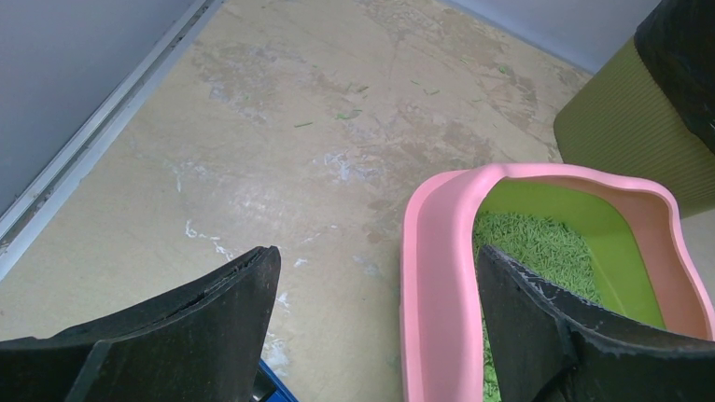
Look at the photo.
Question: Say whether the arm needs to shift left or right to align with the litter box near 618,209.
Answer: right

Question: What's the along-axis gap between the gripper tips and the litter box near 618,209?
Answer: 7.2 inches

